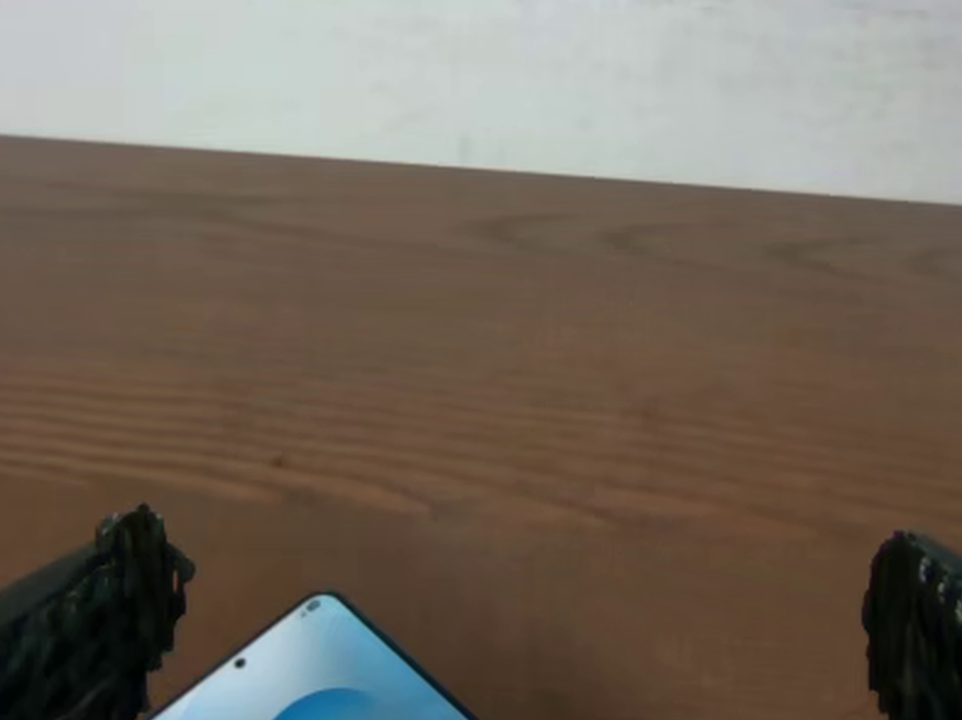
Input: Please estimate how far the phone near (316, 677) lies ahead of the gripper tips along its pointing axis. Tell me briefly.
Output: 99mm forward.
Input: Which direction and how far sideways to align the fingertips with the phone near (316, 677)? Tell me briefly.
Output: About 64mm left, I think.
Input: To line the tool tip up with the phone near (316, 677), do you move up or down in the image? Tell me briefly.
Output: Camera frame says down.
